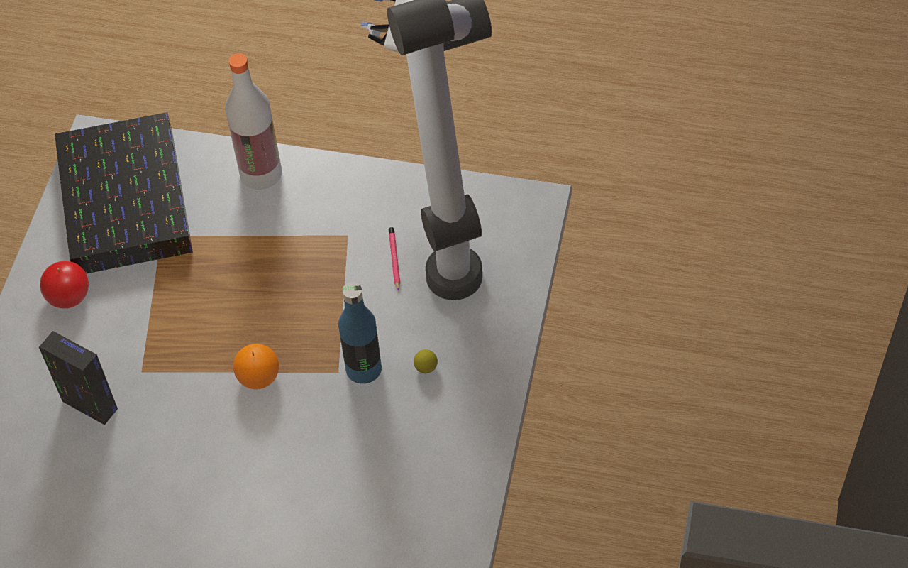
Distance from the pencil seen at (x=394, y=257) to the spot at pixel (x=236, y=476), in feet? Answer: about 1.6 ft
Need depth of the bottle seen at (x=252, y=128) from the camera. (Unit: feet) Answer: about 9.6 ft
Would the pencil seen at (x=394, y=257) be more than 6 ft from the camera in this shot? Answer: yes
